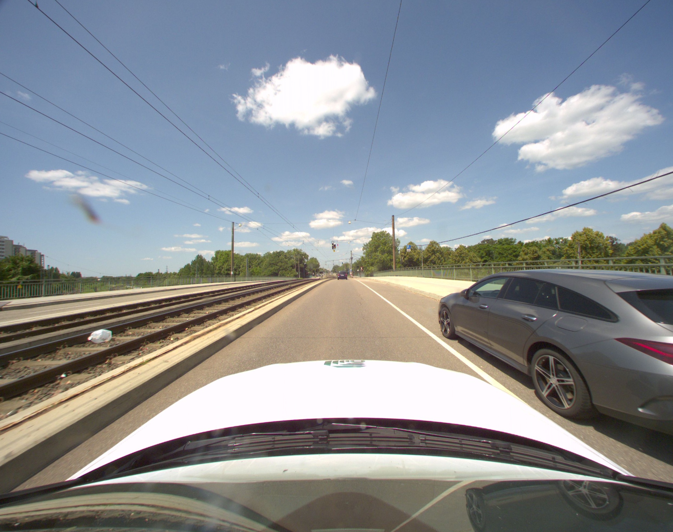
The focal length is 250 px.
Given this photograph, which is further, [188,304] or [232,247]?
[232,247]

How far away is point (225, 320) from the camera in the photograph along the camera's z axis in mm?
6426

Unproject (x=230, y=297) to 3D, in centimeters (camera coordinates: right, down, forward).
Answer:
(-572, 169, 1307)

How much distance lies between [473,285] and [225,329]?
504 cm

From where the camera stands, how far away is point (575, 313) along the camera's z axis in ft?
8.20

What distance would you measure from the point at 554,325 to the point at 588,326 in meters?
0.30

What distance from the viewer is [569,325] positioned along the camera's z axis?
7.93 ft

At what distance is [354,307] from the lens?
30.7 feet

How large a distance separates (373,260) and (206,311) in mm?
69259

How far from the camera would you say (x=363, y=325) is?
6589mm

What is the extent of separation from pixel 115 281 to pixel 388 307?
26196 mm

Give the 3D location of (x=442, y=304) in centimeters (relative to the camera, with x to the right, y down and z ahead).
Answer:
(227, 88, 567)

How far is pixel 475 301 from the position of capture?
4.12 m

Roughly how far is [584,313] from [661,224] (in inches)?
2937

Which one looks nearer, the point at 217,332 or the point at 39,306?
the point at 217,332

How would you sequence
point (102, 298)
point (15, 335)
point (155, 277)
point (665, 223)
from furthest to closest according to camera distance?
point (665, 223) > point (155, 277) > point (102, 298) > point (15, 335)

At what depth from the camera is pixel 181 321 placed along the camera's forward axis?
22.6 ft

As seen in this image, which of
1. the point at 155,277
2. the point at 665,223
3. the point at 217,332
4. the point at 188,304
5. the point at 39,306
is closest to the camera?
the point at 217,332

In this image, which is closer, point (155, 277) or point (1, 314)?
point (1, 314)

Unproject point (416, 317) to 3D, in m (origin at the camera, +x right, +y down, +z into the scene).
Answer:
(2.20, 1.53, 7.39)

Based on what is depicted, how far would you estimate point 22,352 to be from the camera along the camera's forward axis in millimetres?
4099

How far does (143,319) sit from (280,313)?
3657mm

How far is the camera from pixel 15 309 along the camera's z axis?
40.9 ft
